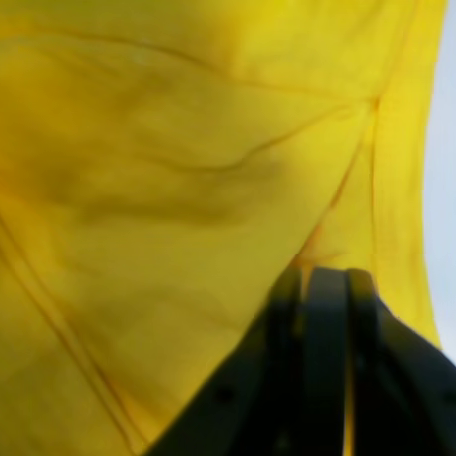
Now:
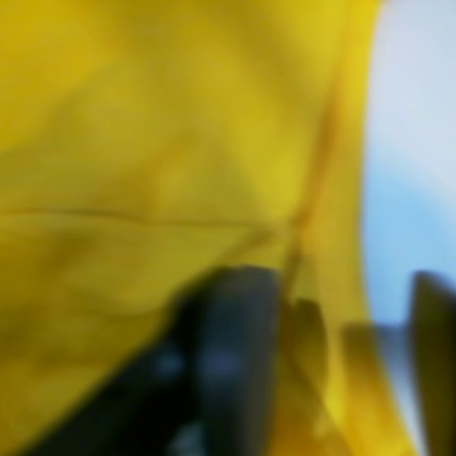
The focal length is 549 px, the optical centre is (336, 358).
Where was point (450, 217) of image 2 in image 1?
out of view
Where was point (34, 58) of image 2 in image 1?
out of view
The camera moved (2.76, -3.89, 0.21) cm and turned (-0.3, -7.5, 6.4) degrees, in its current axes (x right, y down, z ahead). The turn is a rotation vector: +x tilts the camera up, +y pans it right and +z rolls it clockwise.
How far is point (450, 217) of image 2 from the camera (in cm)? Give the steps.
In image 1: out of view, so can't triangulate
Estimated depth ≈ 16.0 cm
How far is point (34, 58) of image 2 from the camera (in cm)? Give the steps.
In image 1: out of view, so can't triangulate
Estimated depth ≈ 13.6 cm
